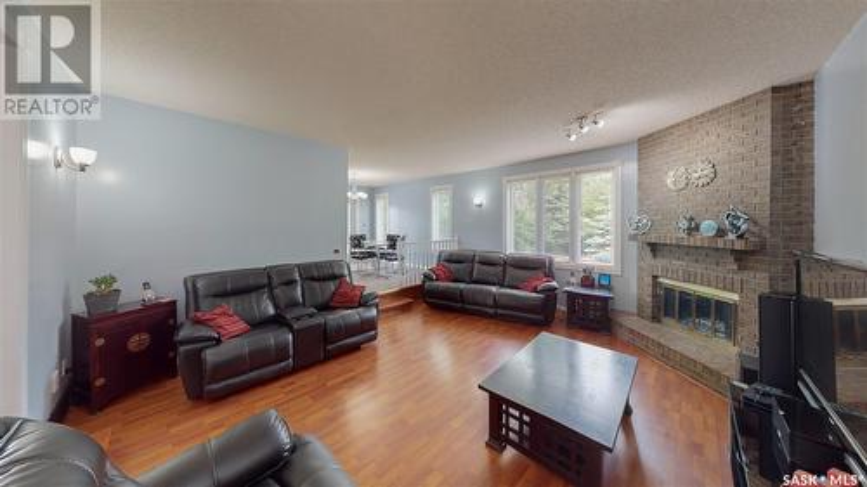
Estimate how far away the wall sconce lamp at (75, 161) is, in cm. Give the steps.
Opposite edges: (53, 155), (96, 160)
Real size ~ 34.1 cm
Size in pixels = sqrt((96 - 53)**2 + (160 - 155)**2) = 43 px
Focal length ~ 300 px
Distance from the camera = focal length * real size / size in pixels = 300 * 34.1 / 43 = 237.9 cm
